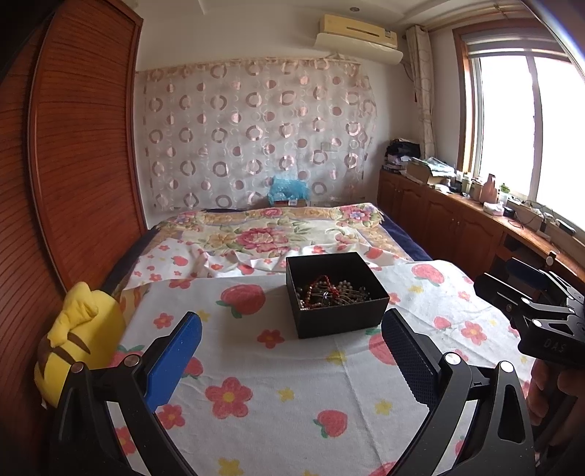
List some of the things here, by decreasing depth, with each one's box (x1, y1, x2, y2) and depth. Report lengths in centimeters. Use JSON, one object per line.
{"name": "blue plastic bag", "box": [267, 177, 309, 206], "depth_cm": 206.9}
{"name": "black bag", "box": [385, 138, 421, 158], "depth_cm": 183.7}
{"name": "beige curtain", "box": [136, 58, 376, 210], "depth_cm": 174.6}
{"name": "cardboard box", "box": [406, 161, 445, 185], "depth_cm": 154.1}
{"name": "wooden cabinet", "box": [420, 196, 456, 261], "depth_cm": 141.6}
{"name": "wooden cabinet", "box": [452, 210, 503, 280], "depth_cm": 106.0}
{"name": "floral blanket", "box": [122, 203, 411, 290], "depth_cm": 100.8}
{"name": "black square box", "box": [286, 252, 389, 339], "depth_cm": 37.4}
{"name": "floral blanket", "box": [113, 260, 532, 476], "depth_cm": 20.9}

